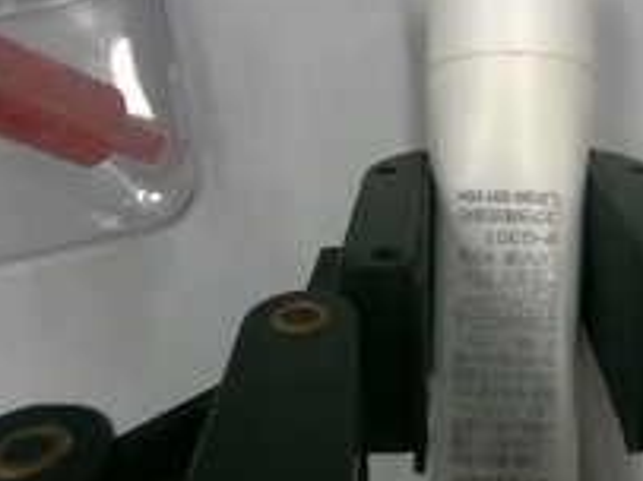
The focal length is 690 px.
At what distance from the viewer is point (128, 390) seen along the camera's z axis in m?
0.122

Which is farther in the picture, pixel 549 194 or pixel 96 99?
pixel 96 99

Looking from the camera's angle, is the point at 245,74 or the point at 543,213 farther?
the point at 245,74

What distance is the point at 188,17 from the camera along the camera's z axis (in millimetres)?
126

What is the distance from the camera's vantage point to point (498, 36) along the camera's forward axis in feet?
0.263

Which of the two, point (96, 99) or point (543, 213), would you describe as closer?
point (543, 213)

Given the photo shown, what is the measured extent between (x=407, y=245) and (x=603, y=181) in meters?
0.027

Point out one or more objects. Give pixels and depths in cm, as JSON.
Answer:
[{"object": "white tube", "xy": [508, 254], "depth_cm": 8.0}]

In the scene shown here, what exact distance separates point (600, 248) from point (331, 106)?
0.180 feet

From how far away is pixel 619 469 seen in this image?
0.330 feet

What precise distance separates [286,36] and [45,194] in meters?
0.049

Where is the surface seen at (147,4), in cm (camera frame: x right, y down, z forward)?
(-2.9, -4.1, 12.7)

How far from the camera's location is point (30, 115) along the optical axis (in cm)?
10.0

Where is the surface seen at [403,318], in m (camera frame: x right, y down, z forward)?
(0.009, 0.008, 0.072)

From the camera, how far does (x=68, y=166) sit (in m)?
0.129

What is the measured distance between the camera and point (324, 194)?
117 millimetres

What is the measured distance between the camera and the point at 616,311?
0.075 m

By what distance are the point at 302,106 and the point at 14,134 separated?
0.138 feet
